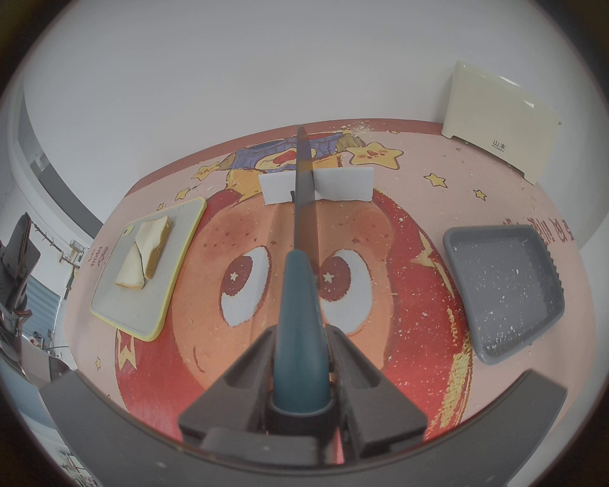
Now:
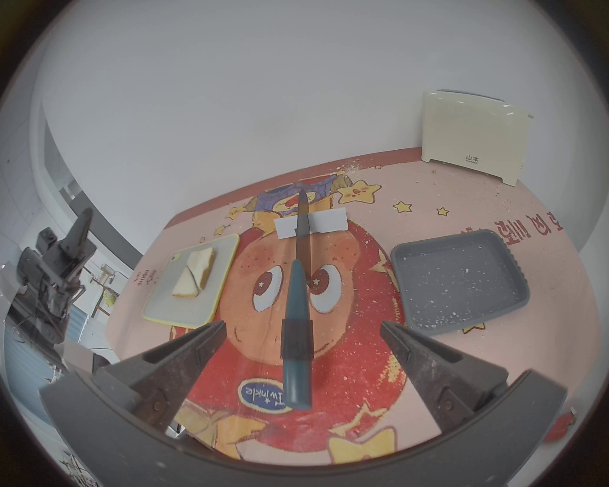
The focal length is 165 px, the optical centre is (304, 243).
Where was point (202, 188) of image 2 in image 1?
[170, 146]
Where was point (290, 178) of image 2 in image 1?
[280, 134]
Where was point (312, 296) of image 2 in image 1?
[324, 303]
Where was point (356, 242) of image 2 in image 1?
[386, 218]
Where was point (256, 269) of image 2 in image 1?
[226, 251]
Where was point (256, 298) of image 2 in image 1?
[226, 299]
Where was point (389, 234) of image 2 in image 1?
[428, 212]
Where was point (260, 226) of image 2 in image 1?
[236, 187]
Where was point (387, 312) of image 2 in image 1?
[441, 331]
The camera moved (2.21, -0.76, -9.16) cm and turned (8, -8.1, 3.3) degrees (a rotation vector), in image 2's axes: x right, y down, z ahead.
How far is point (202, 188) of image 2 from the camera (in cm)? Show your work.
Match in image 1: (170, 146)
Lens distortion: too large to triangulate
Depth by eye ≈ 55.7 cm
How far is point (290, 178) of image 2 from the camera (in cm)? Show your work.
Match in image 1: (280, 134)
Lens distortion: too large to triangulate
Depth by eye ≈ 44.8 cm
